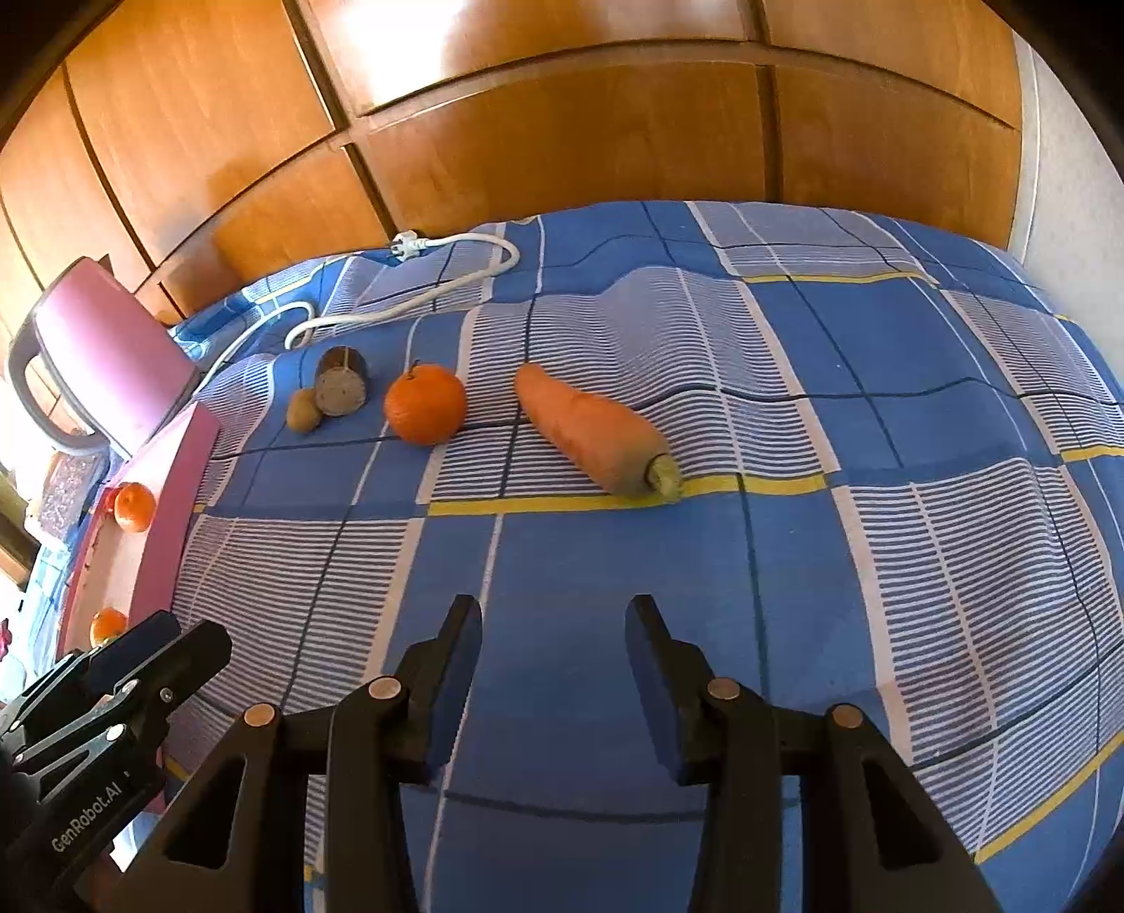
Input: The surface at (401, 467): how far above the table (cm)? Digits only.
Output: 0.0
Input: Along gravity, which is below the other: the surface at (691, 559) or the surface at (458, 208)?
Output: surface at (691, 559)
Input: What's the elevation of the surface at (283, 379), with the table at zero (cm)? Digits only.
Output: 1.5
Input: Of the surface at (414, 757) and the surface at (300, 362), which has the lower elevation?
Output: surface at (300, 362)
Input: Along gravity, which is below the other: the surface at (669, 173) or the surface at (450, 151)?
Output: surface at (669, 173)
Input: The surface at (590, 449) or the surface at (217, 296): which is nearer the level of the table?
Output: surface at (590, 449)
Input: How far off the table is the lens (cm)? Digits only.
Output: 12.9
